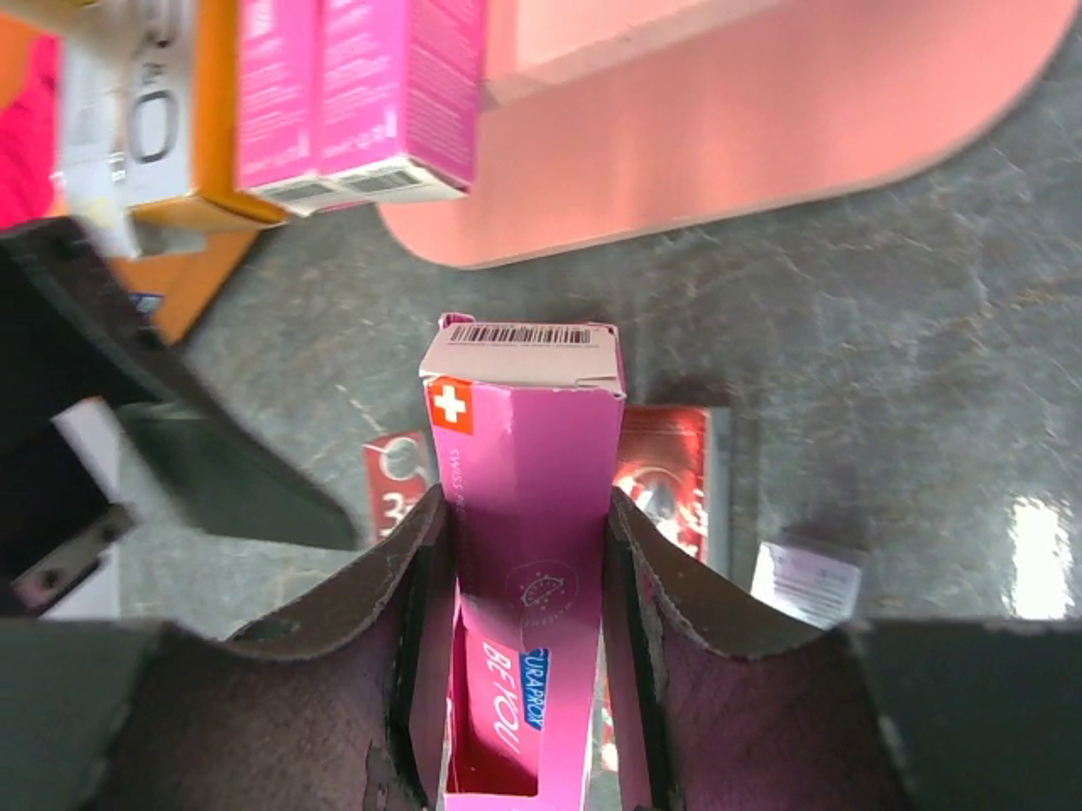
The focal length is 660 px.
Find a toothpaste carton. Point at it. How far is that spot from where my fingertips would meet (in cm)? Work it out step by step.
Where the fingertips would meet: pixel (529, 499), depth: about 14.9 cm
Toothpaste carton: pixel (399, 102), depth: about 18.0 cm
Ahead = object depth - fingertip depth = 18.0 - 14.9 = 3.1 cm
Right of the fingertips: about -3.6 cm
Down from the fingertips: about -10.4 cm
Total distance = sqrt(ahead^2 + right^2 + down^2) = sqrt(3.1^2 + (-3.6)^2 + (-10.4)^2) = 11.4 cm
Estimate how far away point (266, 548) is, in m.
0.567
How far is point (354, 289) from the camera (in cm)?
51.1
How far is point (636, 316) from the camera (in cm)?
38.8
